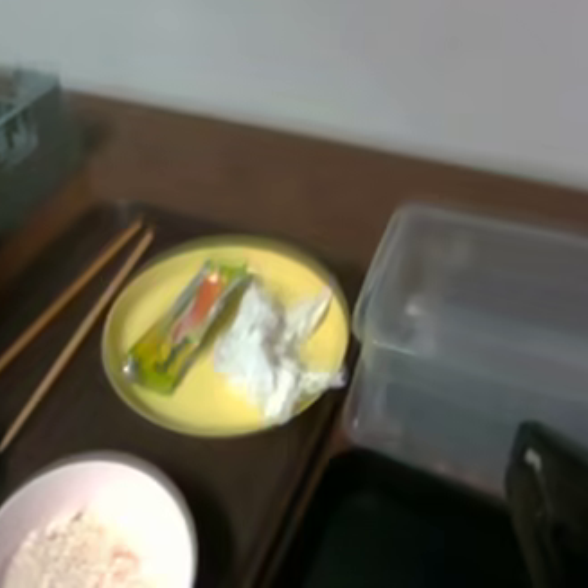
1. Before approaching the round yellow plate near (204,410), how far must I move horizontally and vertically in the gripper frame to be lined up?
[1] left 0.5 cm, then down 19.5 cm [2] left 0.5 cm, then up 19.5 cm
[1]
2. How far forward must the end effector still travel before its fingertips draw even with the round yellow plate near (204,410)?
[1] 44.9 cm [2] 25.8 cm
[2]
